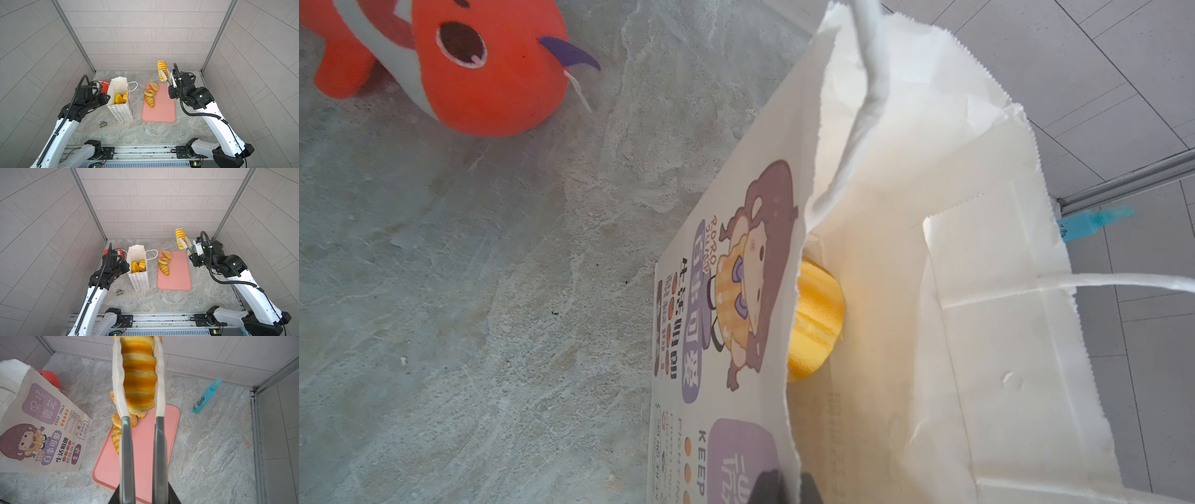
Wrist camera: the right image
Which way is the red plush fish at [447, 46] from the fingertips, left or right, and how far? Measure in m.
0.198 m left
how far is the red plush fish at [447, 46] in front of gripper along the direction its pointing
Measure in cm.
roughly 19.3 cm
